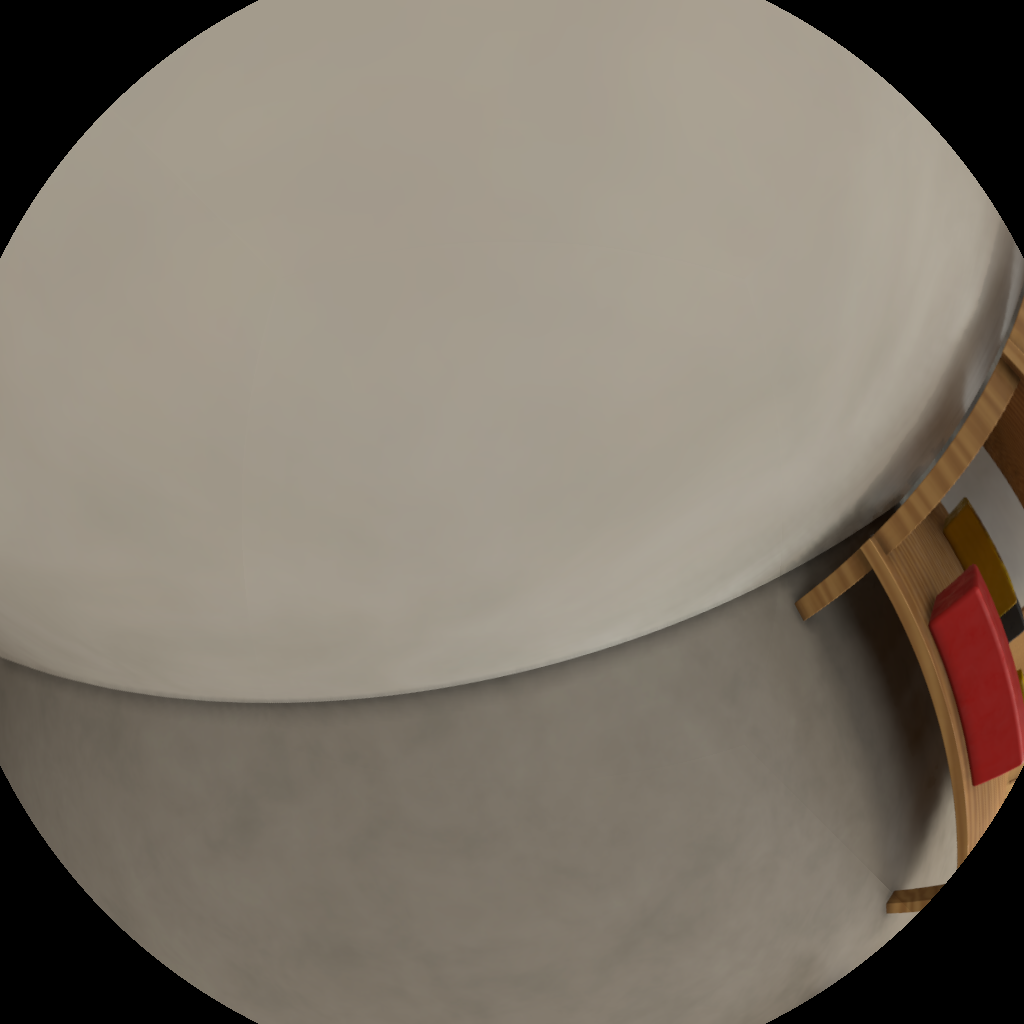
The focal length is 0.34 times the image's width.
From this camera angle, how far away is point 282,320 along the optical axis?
80 mm

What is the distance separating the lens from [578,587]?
0.301m

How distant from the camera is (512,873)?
0.305 meters

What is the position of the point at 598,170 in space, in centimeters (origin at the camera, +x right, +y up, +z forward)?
(2.7, 10.6, 6.7)

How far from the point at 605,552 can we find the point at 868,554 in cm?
72.9

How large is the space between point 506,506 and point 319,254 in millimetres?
145

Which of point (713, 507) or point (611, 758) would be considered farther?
point (611, 758)

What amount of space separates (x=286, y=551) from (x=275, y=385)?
0.334ft

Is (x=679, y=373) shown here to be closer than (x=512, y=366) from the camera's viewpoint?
No

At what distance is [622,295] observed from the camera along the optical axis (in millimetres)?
106

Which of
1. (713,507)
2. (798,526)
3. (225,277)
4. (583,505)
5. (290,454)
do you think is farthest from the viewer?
(798,526)

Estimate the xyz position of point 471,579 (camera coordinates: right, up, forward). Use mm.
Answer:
(-28, -47, 236)

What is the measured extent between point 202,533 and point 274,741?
482mm

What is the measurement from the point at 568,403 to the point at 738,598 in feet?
2.606

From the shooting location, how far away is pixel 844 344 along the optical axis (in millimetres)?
143

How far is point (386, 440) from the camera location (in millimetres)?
130

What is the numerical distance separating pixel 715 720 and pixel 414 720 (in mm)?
546

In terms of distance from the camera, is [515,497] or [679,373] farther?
[515,497]

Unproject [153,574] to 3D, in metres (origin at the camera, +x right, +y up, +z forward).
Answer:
(-0.237, -0.041, 0.136)

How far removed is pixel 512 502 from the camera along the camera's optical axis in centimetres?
18.3

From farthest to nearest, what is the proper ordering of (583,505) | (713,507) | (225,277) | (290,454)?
(713,507) > (583,505) > (290,454) > (225,277)

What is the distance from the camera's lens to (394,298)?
0.089 metres

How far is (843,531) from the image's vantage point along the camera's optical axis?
744 millimetres
